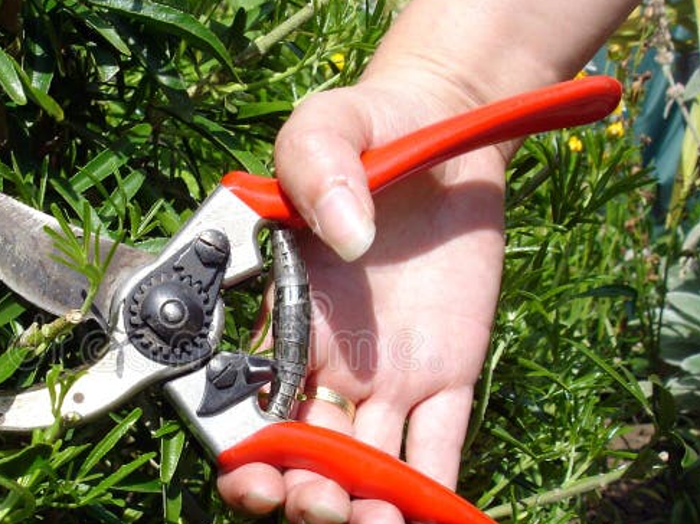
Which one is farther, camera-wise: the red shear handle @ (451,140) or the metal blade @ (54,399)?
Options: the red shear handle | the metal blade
the red shear handle
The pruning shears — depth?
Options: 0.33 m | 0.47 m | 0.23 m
0.47 m
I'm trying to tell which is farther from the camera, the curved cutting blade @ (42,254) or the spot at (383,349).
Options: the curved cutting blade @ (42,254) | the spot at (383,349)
the spot at (383,349)
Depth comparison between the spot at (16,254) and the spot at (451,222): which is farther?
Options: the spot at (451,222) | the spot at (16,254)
the spot at (451,222)
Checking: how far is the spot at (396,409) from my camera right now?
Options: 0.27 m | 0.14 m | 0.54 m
0.54 m
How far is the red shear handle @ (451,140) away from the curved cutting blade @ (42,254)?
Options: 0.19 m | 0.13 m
0.13 m
